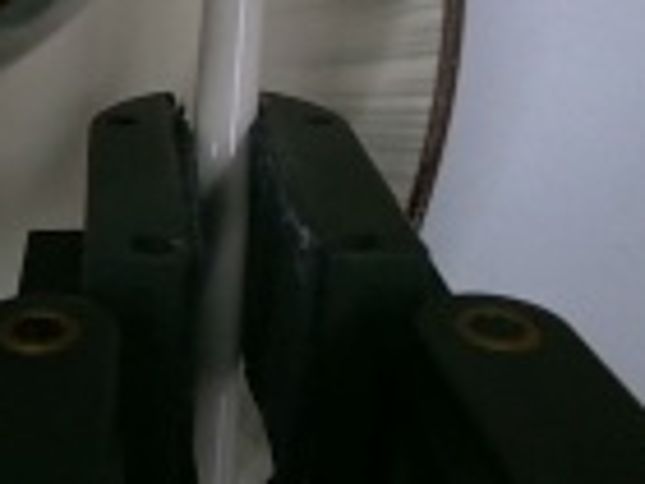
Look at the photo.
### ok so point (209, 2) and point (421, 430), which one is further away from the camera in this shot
My answer is point (209, 2).

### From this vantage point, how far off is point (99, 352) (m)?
Approximately 0.071m.

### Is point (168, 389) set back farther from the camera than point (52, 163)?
nope

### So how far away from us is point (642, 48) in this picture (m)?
I'd estimate 0.138m.

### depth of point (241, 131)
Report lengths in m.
Around 0.102m.

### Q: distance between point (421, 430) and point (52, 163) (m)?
About 0.064m, straight-line.

